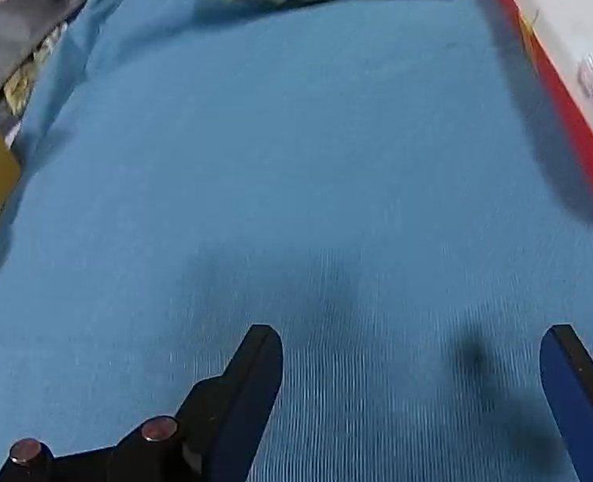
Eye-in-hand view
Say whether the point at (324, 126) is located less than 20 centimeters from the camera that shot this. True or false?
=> false
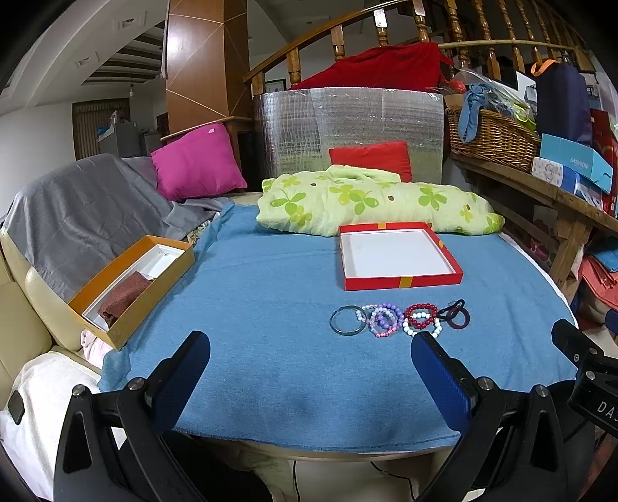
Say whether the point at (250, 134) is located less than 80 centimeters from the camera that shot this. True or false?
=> false
